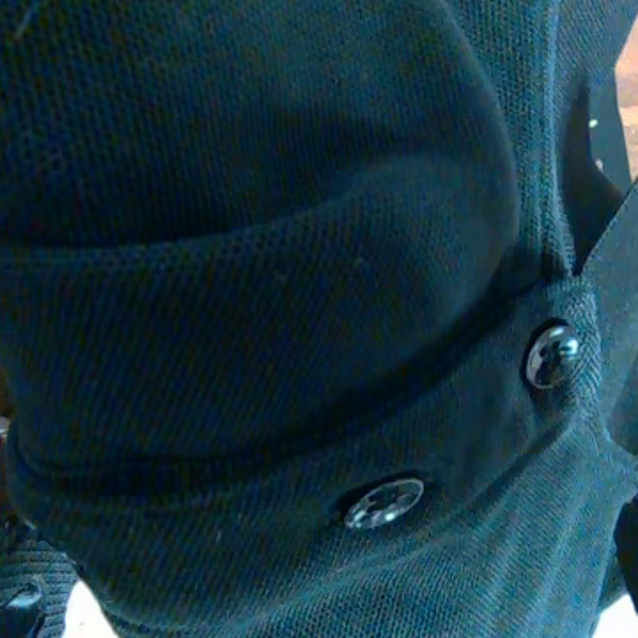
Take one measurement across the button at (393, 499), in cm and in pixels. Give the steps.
Actual size ~ 1.2 cm
Edges: (345, 524), (423, 485)
Size in pixels = sqrt((423 - 345)**2 + (524 - 485)**2) = 87 px
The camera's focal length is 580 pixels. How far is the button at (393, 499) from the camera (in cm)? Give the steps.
Distance = focal length * actual size / size in pixels = 580 * 1.2 / 87 = 8.0 cm
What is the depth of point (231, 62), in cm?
6.1
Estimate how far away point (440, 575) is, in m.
0.097
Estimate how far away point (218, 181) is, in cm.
6.2
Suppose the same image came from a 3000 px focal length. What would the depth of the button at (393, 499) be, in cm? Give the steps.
Distance = focal length * actual size / size in pixels = 3000 * 1.2 / 87 = 41.4 cm
